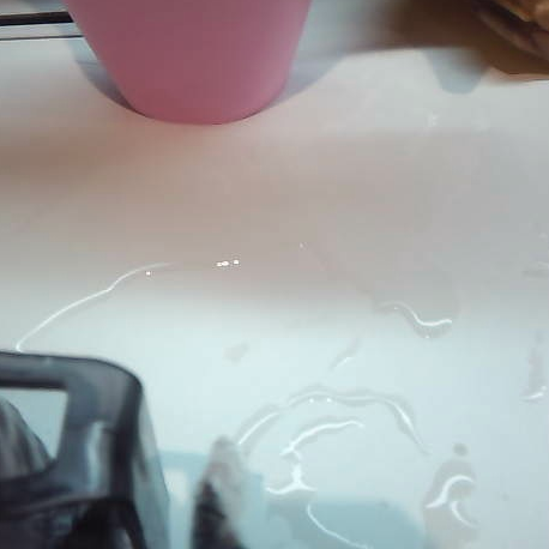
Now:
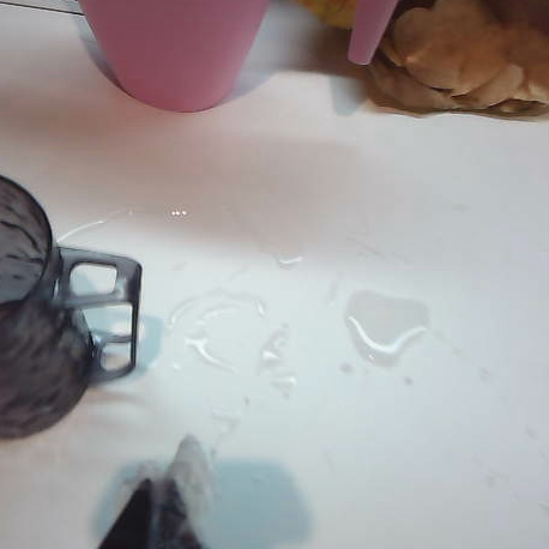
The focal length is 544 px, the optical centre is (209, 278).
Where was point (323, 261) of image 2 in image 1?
[497, 317]
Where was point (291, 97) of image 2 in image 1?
[375, 82]
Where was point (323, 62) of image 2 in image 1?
[408, 35]
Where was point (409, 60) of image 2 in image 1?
[540, 9]
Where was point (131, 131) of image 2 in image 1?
[146, 159]
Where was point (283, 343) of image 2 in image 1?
[466, 488]
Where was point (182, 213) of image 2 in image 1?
[233, 264]
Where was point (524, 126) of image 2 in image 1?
out of view
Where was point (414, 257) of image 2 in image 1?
out of view
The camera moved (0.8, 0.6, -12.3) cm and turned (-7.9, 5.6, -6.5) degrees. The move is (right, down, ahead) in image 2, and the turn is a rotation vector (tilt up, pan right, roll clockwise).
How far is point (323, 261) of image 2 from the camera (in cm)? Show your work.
In image 1: (497, 317)
Lens distortion: small
Without the rotation = (497, 317) rotated by (7.9, -5.6, 6.5) degrees = (429, 270)
Parallax in x = 429 - 323 = 106 px
Pixels from centre = 429 - 209 = 220 px
Depth = (focal length · move right - pixels from centre · move ahead) / parallax = (544 · 0.8 - 220 · (-12.3)) / 106 = (435.2 - (-2706)) / 106 = 3141.2 / 106 = 29.6 cm
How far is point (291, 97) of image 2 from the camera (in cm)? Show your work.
In image 1: (375, 82)
Lens distortion: small
Without the rotation = (375, 82) rotated by (7.9, -5.6, 6.5) degrees = (352, 17)
Parallax in y = 17 - 97 = -80 px
Pixels from centre = 17 - 278 = -261 px
Depth = (focal length · move down - pixels from centre · move ahead) / parallax = (544 · 0.6 - (-261) · (-12.3)) / (-80) = (326.4 - 3210.3) / (-80) = -2883.9 / (-80) = 36.0 cm
